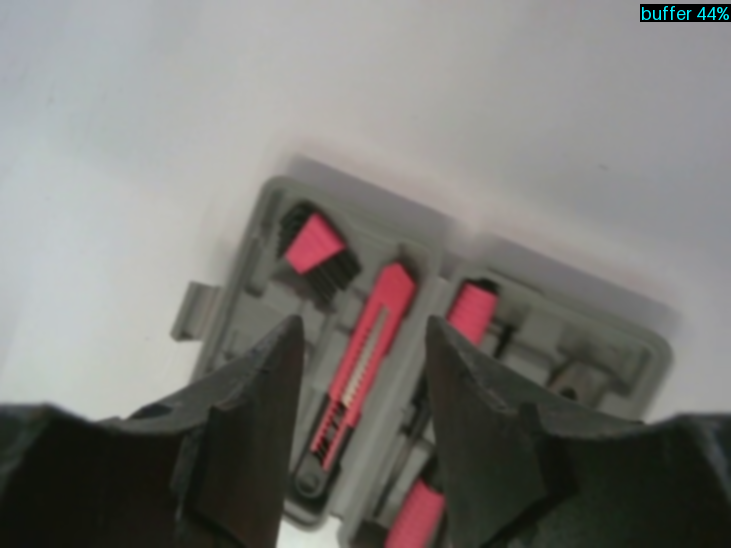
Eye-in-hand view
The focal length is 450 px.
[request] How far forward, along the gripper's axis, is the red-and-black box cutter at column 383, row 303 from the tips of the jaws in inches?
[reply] 3.0
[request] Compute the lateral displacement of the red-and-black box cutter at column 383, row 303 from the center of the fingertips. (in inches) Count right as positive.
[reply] 0.4
